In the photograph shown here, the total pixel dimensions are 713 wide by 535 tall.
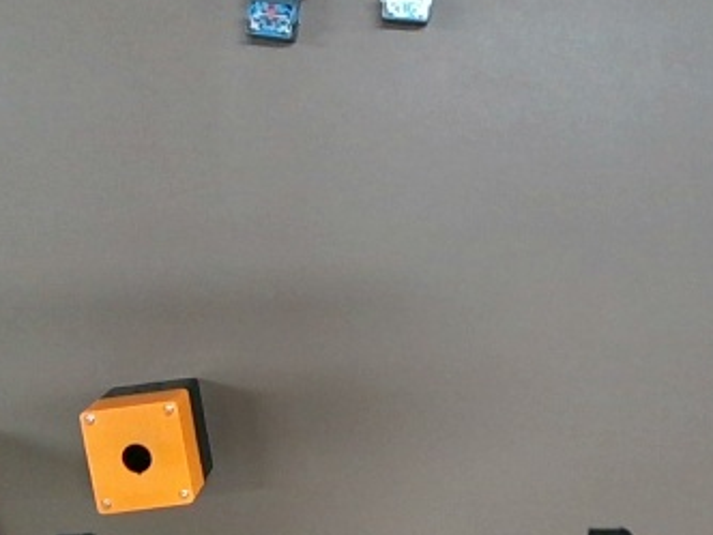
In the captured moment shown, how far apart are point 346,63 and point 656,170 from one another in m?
0.25

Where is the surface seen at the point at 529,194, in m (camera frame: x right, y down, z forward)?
(0.132, -0.056, 0.627)

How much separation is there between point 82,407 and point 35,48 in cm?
28.0

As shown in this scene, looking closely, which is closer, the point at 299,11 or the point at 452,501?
the point at 299,11

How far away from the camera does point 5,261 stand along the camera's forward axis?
658 millimetres

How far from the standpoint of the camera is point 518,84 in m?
0.62

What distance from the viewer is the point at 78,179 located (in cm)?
64.6

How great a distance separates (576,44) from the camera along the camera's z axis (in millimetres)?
609

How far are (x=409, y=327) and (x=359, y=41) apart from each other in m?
0.22

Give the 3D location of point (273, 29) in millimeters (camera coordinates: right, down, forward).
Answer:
(-59, -170, 592)

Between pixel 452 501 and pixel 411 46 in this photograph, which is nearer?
pixel 411 46

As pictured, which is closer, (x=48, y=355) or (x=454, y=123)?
(x=454, y=123)

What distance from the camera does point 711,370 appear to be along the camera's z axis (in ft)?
2.09

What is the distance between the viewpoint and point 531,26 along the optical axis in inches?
23.98

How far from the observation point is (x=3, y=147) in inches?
25.41

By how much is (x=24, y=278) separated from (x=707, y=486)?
563 millimetres

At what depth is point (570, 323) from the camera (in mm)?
640

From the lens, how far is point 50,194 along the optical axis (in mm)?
649

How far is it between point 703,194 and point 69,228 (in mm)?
487

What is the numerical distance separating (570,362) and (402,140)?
0.22 meters

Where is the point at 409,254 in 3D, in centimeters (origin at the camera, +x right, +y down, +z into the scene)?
(4.1, -1.0, 64.0)
